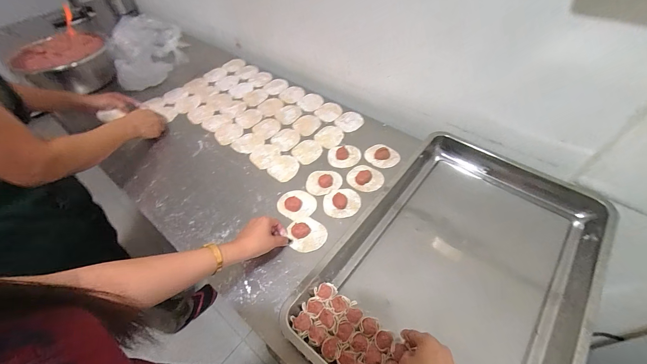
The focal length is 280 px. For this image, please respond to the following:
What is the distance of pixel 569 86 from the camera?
0.533 meters

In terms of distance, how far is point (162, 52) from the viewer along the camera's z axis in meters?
1.066

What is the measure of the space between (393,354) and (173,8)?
1.510 metres

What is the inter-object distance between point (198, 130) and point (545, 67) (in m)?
0.835

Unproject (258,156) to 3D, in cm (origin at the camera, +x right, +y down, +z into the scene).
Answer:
(-17.0, -6.8, 74.2)

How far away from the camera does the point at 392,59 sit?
28.18 inches

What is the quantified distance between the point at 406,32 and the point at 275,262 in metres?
0.604

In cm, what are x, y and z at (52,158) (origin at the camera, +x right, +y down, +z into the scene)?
(-49.4, -4.4, 51.3)

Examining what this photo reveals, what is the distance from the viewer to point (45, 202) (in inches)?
23.73

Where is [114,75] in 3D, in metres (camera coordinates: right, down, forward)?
(-0.705, -0.358, 0.951)

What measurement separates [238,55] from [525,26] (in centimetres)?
91.4

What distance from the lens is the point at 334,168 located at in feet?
2.297

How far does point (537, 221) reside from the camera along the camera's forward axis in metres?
0.693

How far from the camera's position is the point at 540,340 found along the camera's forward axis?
0.454 meters

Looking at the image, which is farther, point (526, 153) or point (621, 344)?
point (621, 344)

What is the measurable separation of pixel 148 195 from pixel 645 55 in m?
0.982

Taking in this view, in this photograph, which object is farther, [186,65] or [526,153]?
[186,65]

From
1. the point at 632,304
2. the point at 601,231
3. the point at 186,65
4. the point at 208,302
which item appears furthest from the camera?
the point at 208,302

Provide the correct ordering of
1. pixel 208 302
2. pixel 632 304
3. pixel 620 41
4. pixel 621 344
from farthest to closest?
pixel 208 302, pixel 621 344, pixel 632 304, pixel 620 41

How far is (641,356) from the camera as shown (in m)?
0.677

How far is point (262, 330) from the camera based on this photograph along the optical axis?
18.92 inches

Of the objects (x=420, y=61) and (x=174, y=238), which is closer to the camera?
(x=174, y=238)

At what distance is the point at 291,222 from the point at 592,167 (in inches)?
24.13
